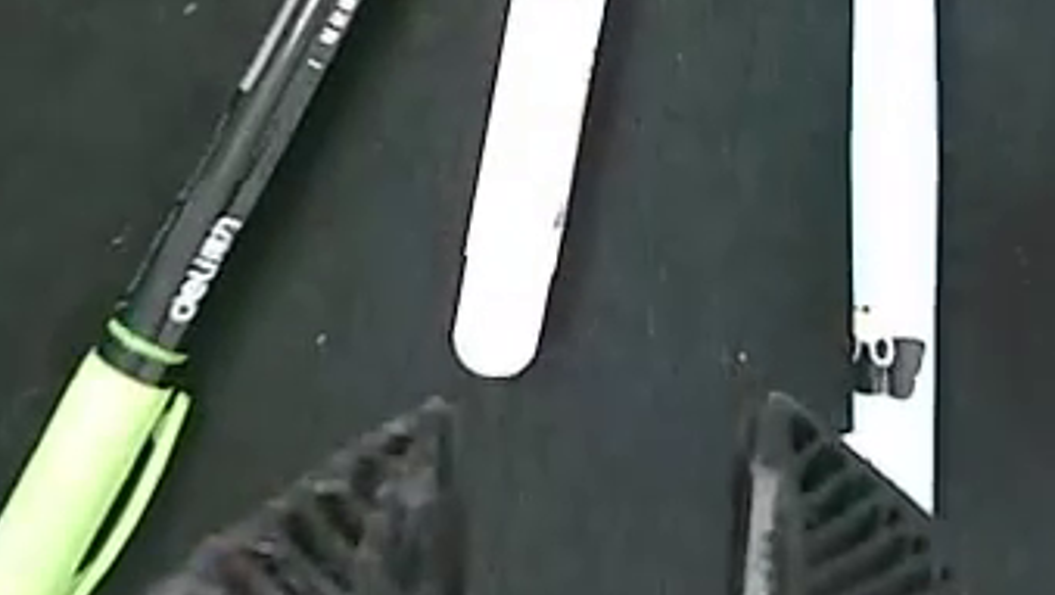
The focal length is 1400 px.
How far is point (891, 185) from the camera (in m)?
0.197
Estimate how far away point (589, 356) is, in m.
0.201
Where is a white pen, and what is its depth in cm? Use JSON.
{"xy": [894, 126], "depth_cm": 19.8}
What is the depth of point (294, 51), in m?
0.191
